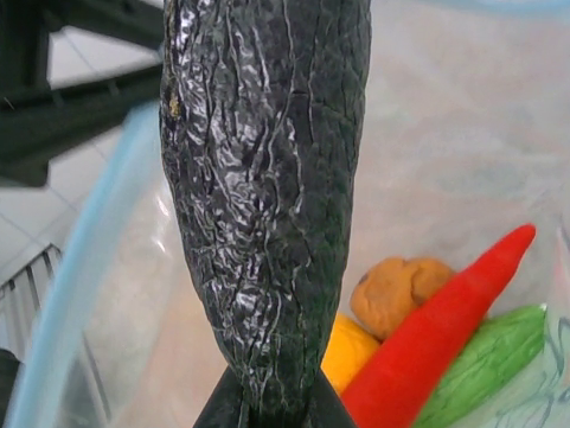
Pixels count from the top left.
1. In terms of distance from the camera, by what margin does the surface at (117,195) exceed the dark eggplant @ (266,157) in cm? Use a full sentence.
The additional distance from the camera to the surface at (117,195), beyond the dark eggplant @ (266,157), is 5.8 cm.
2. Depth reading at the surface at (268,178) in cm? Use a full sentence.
Looking through the camera, the surface at (268,178) is about 7.0 cm away.
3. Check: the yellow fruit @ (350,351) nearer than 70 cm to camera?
yes
